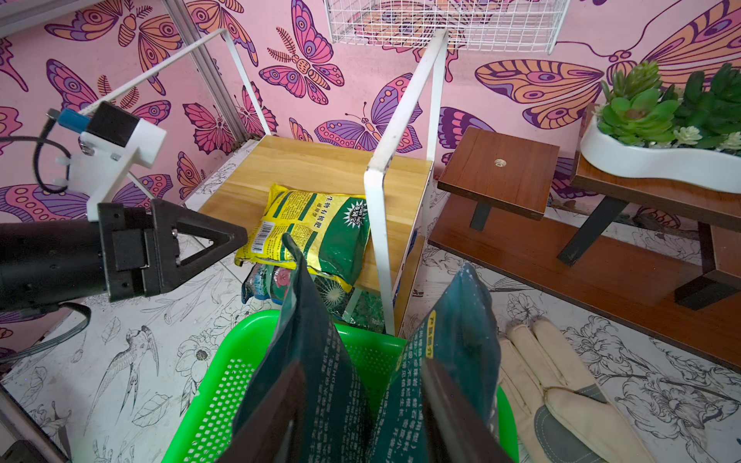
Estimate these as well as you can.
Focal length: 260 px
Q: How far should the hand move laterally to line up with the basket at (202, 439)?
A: Lining my fingers up with the basket at (202, 439) takes a sideways move of 7.9in to the left.
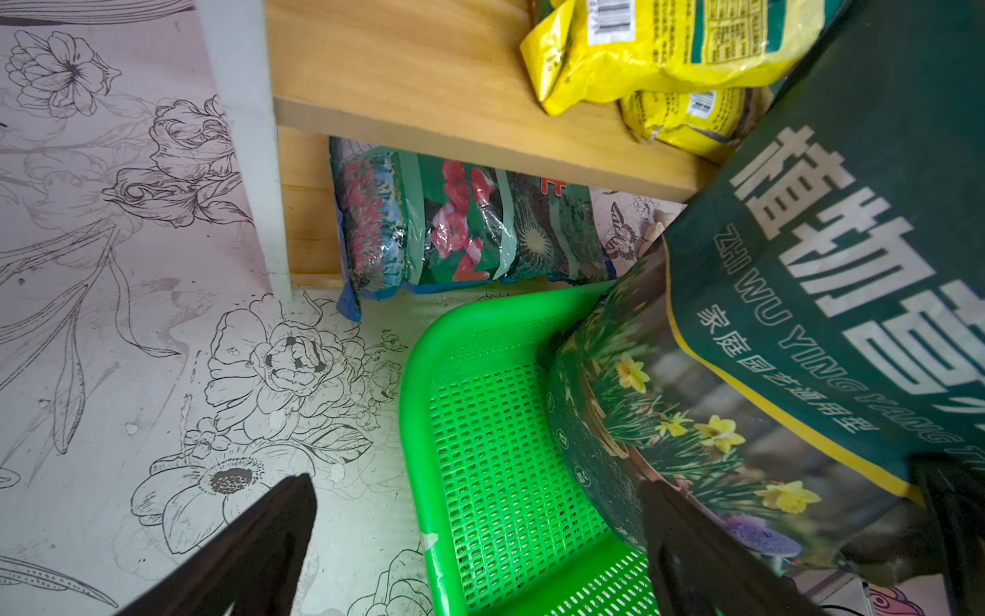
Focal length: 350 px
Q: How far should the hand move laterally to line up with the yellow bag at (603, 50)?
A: Lining my fingers up with the yellow bag at (603, 50) takes a sideways move of 1.9in to the right.
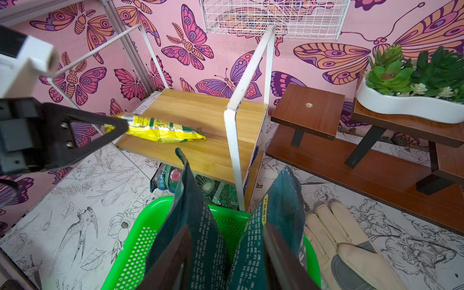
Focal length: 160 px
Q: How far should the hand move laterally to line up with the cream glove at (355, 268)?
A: Lining my fingers up with the cream glove at (355, 268) takes a sideways move of 10.4in to the right.
